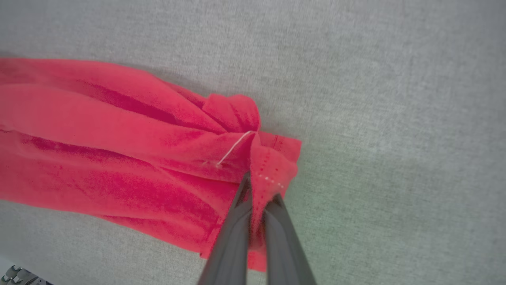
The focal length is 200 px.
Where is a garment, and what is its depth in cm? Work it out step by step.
Position in the image: (118, 158)
Edge pixels: (121, 224), (157, 78)
Span in the image = sqrt((157 - 121)^2 + (224 - 78)^2) = 150 px
Actual span ≈ 11.4 cm
Depth = focal length * actual span / span in the image = 200 * 11.4 / 150 = 15.2 cm
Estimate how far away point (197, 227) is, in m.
0.134
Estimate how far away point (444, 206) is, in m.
0.120
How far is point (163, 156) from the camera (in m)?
0.130
